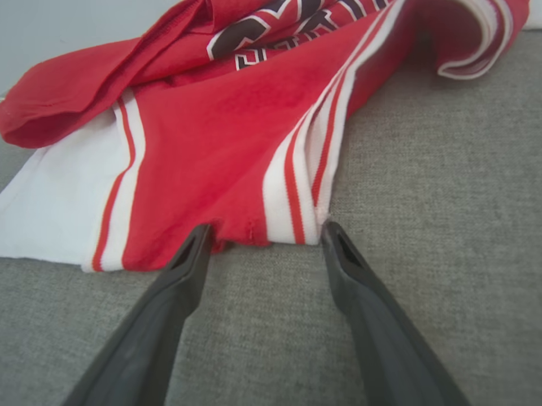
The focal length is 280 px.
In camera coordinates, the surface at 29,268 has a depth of 13.1 cm.
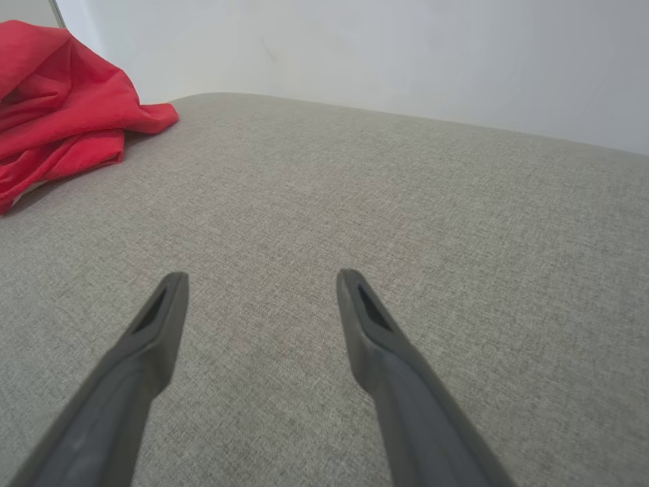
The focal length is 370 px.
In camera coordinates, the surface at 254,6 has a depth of 57.9 cm.
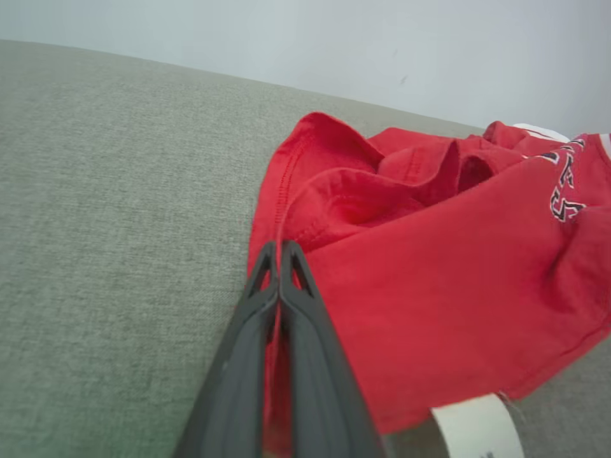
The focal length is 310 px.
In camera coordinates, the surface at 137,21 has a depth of 40.4 cm.
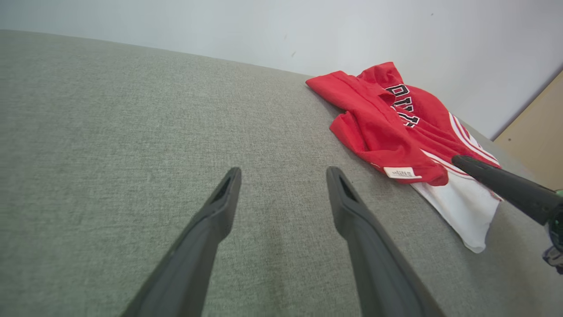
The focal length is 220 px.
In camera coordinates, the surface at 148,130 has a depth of 17.4 cm.
